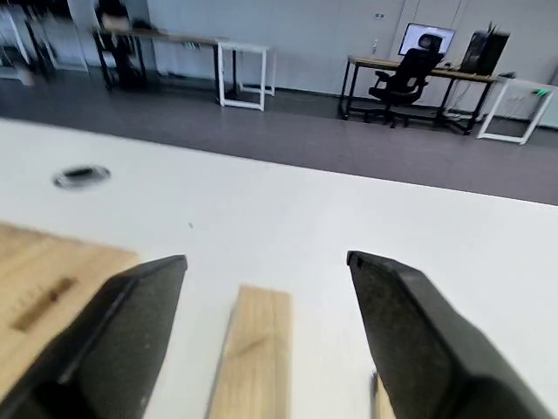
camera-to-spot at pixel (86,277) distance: 6.9 inches
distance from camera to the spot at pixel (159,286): 3.1 inches
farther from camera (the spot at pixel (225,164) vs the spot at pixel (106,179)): The spot at pixel (225,164)
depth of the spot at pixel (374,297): 3.2 inches
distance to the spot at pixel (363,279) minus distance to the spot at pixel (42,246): -3.9 inches
